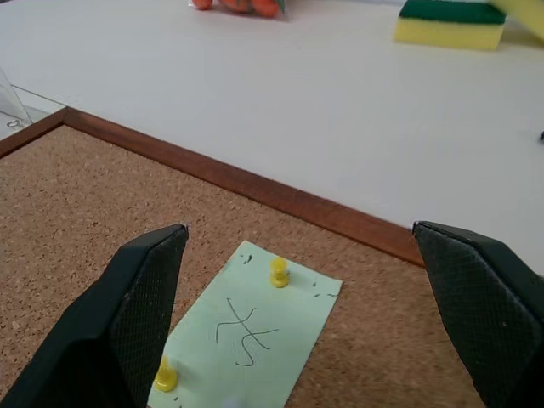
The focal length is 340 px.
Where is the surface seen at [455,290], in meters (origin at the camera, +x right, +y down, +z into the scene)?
(0.046, 0.021, 0.082)

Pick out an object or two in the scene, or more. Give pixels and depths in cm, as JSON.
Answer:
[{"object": "green note", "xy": [255, 332], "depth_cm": 12.7}]

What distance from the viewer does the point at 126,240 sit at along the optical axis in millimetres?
164

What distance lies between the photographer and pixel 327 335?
0.126 m

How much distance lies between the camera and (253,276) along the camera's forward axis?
0.476 feet

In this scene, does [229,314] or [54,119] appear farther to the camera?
[54,119]

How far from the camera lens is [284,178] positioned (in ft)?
0.669

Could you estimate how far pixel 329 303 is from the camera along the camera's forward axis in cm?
13.4

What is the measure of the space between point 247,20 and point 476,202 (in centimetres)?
37.0

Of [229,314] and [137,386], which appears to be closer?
[137,386]

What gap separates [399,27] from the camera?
0.344 meters

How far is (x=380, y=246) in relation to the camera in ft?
0.498

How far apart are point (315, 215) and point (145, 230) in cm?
8.6

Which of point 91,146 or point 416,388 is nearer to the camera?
point 416,388

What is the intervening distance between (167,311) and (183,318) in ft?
0.183

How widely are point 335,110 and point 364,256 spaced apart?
14.7 centimetres

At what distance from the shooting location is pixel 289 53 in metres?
0.344

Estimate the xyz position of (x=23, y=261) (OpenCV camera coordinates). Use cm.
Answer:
(-11.7, 2.7, 15.8)
